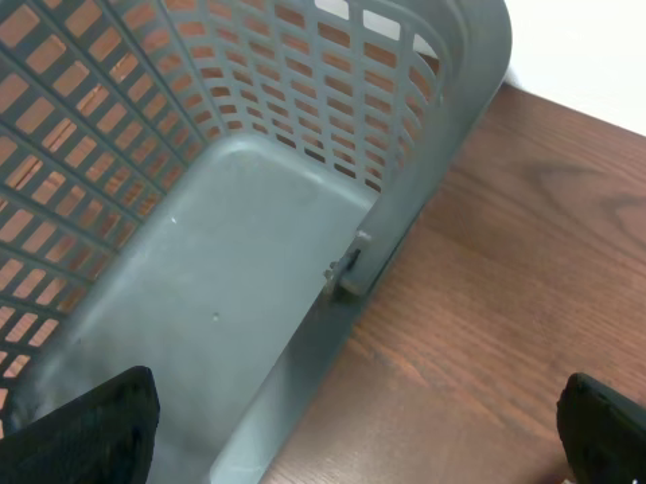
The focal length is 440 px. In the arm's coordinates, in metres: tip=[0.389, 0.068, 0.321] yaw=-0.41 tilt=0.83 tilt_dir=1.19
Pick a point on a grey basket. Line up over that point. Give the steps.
Grey basket: at (194, 148)
Going straight down, the gripper lands at: (372, 408)
Error right in the picture ≈ -0.184 m
Error up in the picture ≈ 0.247 m
Picture right, in the arm's axes = (cos(yaw), sin(yaw)) = (cos(-0.41), sin(-0.41)) = (0.917, -0.399)
Picture up, in the arm's axes = (-sin(yaw), cos(yaw)) = (0.399, 0.917)
Move = error right · picture right + error up · picture up = -0.184 · (0.917, -0.399) + 0.247 · (0.399, 0.917) = (-0.070, 0.300) m
Goal = tip + move = (0.389, 0.068) + (-0.070, 0.300) = (0.319, 0.368) m
Distance to move = √((-0.070)² + 0.300²) = 0.308 m
Lined up to begin with (within 0.02 m)? 0.308 ≥ 0.02, so no
